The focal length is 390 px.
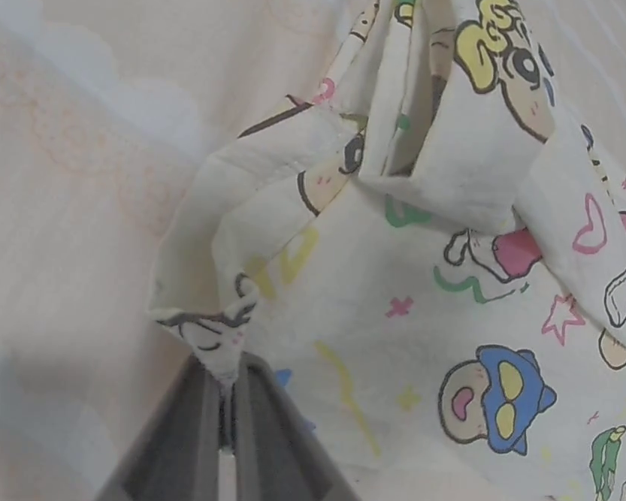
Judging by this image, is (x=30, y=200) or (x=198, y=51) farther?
(x=198, y=51)

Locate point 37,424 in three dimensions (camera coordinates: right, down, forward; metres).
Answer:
(-0.060, 0.044, 0.075)

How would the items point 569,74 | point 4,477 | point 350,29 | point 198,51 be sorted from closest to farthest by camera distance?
1. point 4,477
2. point 198,51
3. point 350,29
4. point 569,74

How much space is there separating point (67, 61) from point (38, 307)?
2.52 inches

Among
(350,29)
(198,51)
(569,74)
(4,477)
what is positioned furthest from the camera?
(569,74)

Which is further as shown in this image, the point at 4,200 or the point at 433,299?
the point at 433,299

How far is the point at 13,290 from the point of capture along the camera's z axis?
7.3 cm

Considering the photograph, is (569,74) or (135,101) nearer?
(135,101)

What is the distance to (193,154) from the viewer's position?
0.10m

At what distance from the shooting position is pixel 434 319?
0.378 feet

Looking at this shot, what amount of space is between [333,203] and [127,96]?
6.1cm

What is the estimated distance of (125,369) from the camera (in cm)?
8.5

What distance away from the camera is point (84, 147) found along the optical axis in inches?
3.25

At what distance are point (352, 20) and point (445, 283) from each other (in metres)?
0.10

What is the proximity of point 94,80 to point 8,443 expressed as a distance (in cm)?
9.4

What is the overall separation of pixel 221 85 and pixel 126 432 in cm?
9.5

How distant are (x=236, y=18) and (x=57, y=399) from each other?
0.12 metres

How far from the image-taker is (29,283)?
7.5cm

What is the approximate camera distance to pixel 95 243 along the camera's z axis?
8.3 centimetres

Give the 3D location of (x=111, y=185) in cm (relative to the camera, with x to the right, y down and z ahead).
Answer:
(-4.9, -1.4, 8.6)

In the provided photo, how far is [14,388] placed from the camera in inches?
2.85

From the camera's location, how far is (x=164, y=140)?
93 mm

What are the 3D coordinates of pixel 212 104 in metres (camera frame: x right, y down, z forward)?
(-0.027, -0.040, 0.100)
